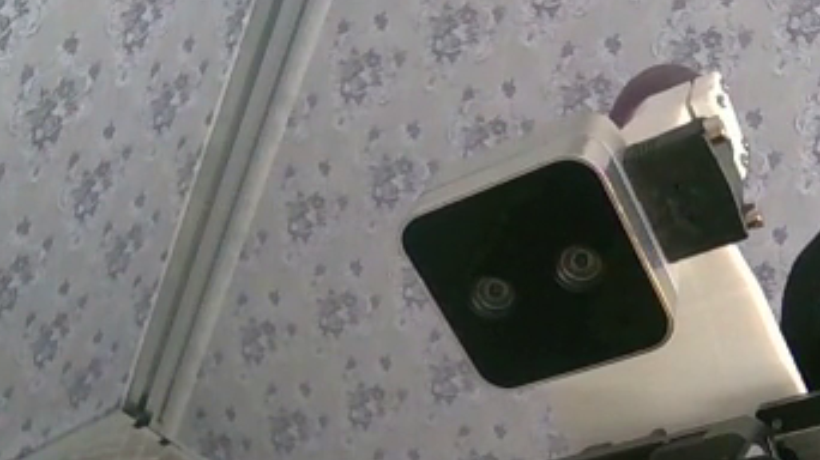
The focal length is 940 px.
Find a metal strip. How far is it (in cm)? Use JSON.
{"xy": [152, 394], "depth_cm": 87.2}
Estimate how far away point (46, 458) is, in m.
0.752
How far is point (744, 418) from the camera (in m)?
0.186
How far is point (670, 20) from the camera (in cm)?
67.2
